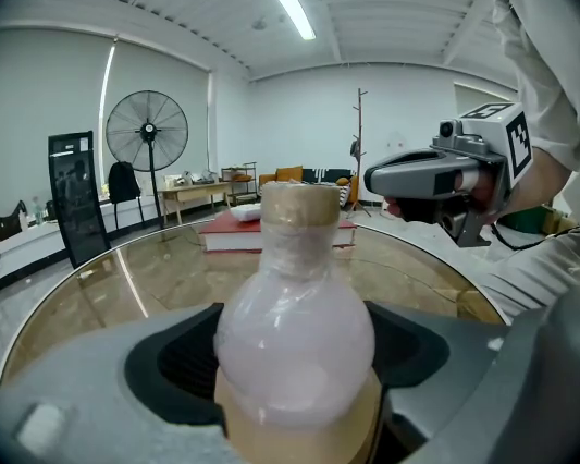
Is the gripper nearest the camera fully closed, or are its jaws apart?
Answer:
Its jaws are apart, with an object between them.
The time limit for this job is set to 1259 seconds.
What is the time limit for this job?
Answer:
The time limit for this job is 1259 seconds.
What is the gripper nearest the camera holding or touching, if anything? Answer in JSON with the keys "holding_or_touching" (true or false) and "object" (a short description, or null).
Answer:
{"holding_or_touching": true, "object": "pale, rounded bottle-like object with a narrow neck and a tan top"}
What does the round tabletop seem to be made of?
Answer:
The round tabletop seems to be made of glass.
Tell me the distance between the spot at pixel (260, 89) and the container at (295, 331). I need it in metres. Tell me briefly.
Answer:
roughly 4.21 m
